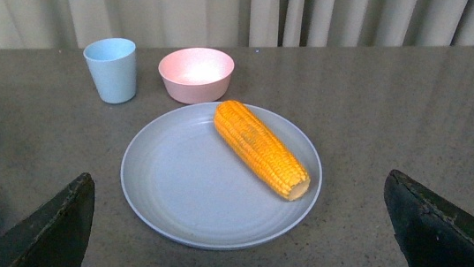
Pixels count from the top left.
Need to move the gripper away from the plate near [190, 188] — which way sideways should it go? right
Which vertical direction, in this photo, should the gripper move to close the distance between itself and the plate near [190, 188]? down
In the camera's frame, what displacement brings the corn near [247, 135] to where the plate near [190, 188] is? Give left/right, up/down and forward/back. left 6.7cm, down 6.0cm and back 1.1cm
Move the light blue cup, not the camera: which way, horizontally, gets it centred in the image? right
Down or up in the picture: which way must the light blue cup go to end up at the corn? down
